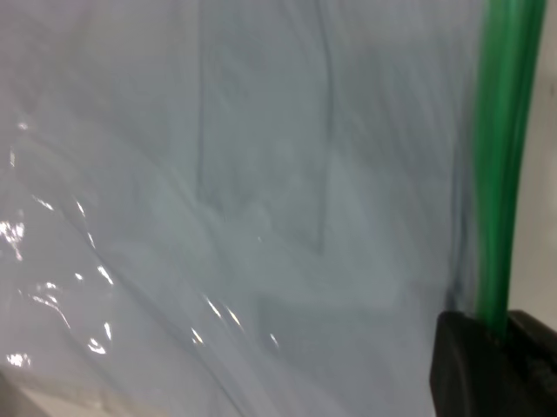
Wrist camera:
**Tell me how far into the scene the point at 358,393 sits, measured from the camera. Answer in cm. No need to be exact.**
24 centimeters

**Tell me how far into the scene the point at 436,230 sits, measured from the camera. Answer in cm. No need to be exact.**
22 centimeters

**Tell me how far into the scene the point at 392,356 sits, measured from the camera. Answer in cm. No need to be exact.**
23 centimeters

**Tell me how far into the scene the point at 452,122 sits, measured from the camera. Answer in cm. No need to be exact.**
21 centimeters

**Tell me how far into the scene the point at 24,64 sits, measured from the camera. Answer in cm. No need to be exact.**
23 centimeters

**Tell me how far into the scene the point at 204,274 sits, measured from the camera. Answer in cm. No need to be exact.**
23 centimeters

